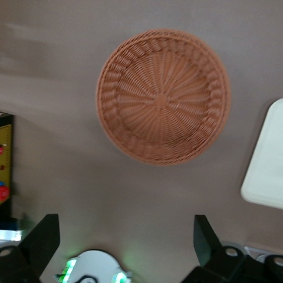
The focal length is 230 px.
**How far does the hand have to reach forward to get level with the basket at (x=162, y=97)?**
39.6 centimetres.

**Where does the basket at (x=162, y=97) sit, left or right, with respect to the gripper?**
Right.

